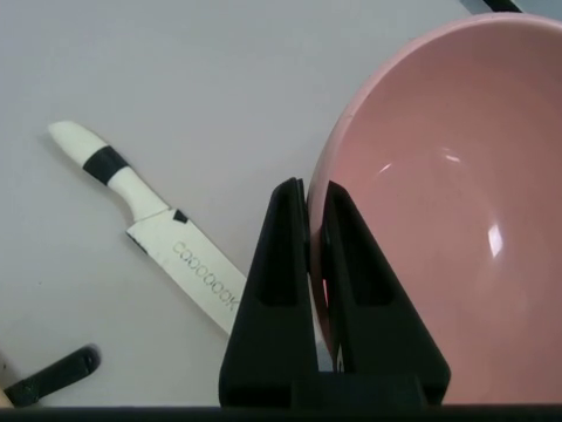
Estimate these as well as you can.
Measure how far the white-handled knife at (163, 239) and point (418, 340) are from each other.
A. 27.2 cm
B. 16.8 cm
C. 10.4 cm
A
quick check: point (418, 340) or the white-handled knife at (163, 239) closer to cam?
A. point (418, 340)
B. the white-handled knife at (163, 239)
A
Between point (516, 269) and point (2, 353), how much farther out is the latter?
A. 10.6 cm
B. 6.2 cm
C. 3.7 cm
A
